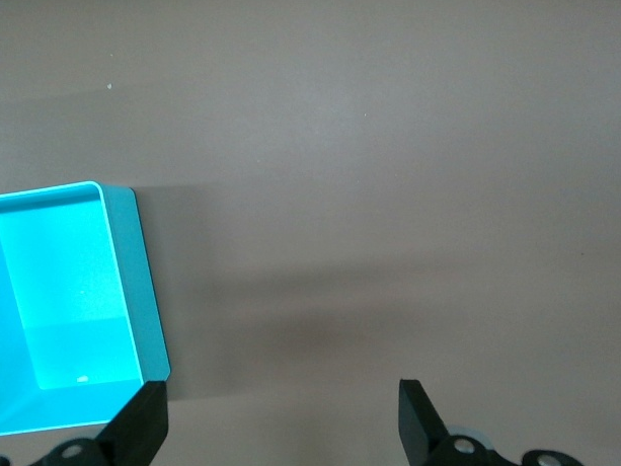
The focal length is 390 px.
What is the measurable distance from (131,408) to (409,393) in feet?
0.306

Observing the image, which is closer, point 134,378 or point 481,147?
point 481,147

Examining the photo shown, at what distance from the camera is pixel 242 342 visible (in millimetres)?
610

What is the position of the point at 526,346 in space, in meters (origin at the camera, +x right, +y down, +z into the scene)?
(0.330, 0.174, 0.595)

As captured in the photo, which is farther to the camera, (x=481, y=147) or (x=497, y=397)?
(x=497, y=397)

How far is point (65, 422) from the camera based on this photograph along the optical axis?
1.748ft

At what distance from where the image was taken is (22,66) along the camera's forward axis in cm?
55.9

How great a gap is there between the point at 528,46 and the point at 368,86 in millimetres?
222

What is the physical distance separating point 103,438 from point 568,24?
0.674 meters

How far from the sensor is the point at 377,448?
2.063 feet

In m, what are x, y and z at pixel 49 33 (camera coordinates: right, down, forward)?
(-0.368, -0.281, 0.551)

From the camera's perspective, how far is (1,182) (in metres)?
0.585

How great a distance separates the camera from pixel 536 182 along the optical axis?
0.559 m

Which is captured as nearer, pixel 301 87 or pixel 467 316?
pixel 301 87

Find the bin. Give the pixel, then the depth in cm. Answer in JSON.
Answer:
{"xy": [135, 285], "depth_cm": 53.4}

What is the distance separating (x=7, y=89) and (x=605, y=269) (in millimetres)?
911

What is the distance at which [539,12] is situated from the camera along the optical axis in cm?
52.7

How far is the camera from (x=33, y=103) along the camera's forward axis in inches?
22.30
